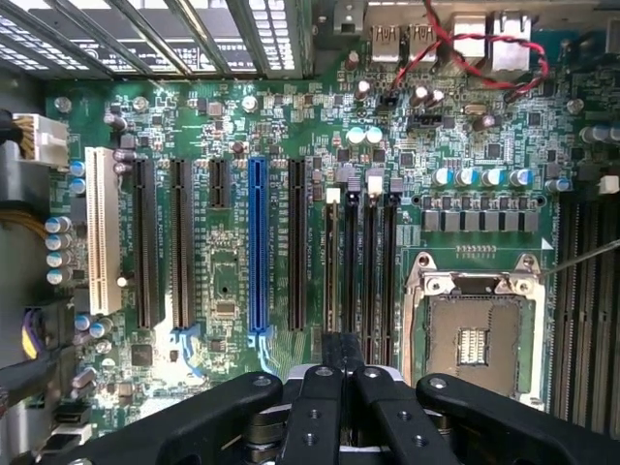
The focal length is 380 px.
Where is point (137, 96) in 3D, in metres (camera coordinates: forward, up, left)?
(0.204, 0.076, 0.093)

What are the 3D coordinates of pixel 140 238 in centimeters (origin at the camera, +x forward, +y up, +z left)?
(20.3, -0.1, 9.0)

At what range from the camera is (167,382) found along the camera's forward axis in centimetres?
21.5

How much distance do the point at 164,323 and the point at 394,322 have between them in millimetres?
128

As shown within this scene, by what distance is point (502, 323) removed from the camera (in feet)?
0.68

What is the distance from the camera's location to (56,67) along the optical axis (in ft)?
0.61

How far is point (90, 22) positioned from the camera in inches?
5.66

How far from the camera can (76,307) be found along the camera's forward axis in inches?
8.19

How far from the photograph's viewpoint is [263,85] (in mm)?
202

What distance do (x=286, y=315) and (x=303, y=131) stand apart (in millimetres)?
100

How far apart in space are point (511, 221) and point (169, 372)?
0.20 meters

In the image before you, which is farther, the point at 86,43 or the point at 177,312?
the point at 177,312

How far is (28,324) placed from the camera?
18.1 cm

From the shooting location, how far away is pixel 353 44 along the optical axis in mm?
195

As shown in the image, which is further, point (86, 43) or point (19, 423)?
point (19, 423)

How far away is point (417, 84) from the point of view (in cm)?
20.0

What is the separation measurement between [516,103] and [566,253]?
0.08 m

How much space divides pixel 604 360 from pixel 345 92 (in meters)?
0.20

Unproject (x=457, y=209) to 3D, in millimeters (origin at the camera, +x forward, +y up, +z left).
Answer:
(204, 15, -80)

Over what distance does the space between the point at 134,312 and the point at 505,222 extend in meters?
0.21
